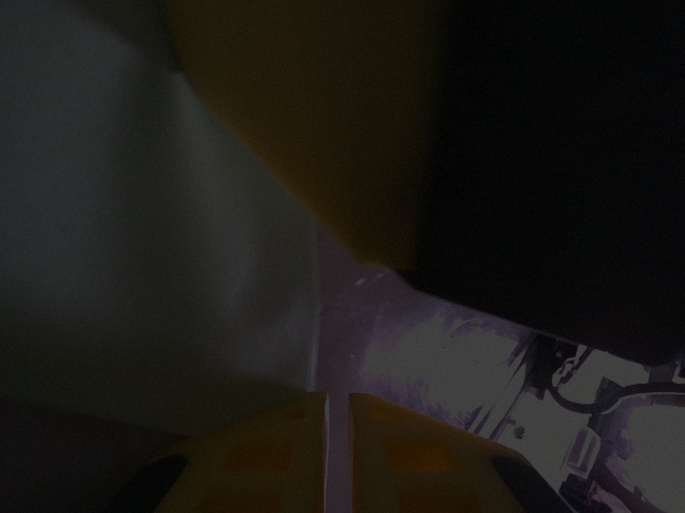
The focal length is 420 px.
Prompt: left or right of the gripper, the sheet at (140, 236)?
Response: left

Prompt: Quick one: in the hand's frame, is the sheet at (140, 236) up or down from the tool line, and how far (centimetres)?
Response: up by 5.0 centimetres

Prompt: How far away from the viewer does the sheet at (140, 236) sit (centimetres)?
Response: around 5.6 centimetres

